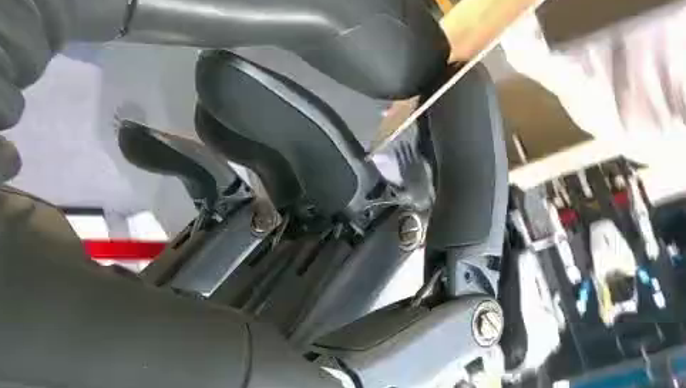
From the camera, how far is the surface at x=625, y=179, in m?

3.827 m

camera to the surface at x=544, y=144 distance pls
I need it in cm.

242.7 cm

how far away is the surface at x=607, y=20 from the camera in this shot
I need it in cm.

26.4 cm

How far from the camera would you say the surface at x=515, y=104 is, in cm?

253.0 cm

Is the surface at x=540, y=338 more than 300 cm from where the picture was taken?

No

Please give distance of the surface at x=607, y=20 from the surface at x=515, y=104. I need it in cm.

236.7 cm

